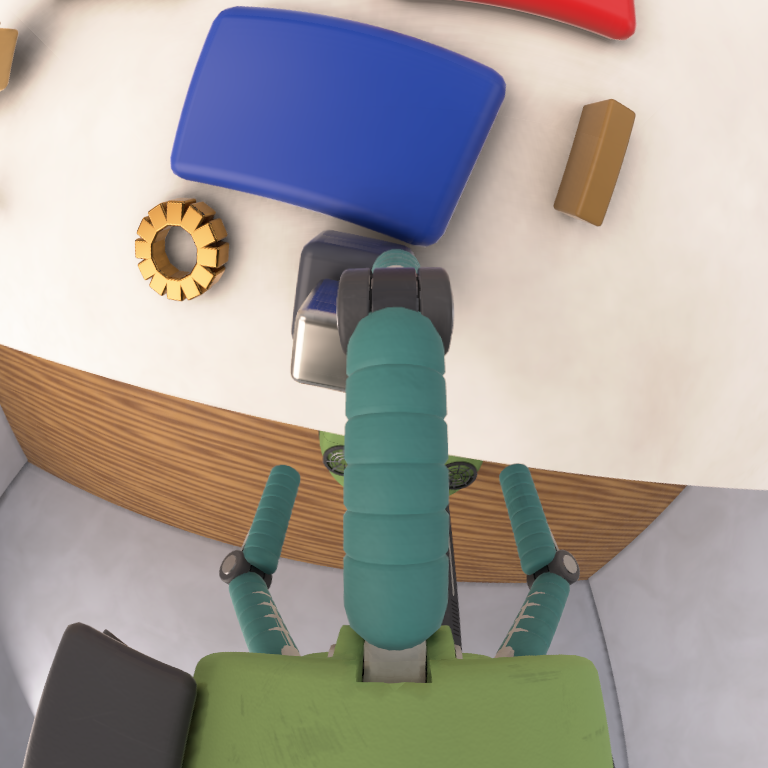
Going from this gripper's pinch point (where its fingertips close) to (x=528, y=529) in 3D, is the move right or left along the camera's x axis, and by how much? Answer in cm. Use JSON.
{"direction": "right", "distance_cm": 4.7}

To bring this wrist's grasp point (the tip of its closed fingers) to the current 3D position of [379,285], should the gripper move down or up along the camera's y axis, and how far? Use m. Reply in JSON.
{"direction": "up", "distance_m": 0.028}

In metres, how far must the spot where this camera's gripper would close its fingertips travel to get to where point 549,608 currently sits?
0.084

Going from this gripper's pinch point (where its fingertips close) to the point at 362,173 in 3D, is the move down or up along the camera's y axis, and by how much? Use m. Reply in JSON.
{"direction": "up", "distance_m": 0.126}

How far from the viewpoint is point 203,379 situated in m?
0.278

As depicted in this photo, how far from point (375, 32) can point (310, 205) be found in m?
0.108

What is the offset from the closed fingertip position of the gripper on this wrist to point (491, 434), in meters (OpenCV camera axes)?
(0.089, 0.030, 0.168)

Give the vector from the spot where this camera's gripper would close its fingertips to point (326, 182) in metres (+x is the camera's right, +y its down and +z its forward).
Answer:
(-0.037, -0.123, 0.035)

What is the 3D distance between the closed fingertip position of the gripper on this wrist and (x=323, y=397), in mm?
162

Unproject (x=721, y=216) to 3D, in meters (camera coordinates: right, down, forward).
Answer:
(0.276, -0.137, 0.170)

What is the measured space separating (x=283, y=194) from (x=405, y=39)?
111mm

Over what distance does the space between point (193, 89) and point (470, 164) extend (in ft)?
0.545

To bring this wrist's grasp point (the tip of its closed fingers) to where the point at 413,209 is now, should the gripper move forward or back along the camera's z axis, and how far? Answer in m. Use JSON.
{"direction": "forward", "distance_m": 0.042}

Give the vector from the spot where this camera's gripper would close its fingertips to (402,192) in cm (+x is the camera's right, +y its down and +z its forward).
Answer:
(0.4, -11.7, 3.7)

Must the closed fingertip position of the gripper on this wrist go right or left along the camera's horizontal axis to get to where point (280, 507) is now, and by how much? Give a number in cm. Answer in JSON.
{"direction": "left", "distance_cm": 4.6}

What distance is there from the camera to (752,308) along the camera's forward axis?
0.208 m

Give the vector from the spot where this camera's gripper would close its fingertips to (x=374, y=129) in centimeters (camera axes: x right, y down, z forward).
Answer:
(-1.1, -14.6, 1.8)

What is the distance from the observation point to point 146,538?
1.750m

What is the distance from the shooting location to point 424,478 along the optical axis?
0.130 feet

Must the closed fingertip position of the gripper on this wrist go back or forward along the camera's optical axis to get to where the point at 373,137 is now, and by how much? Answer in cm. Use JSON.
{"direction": "forward", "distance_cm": 2.0}
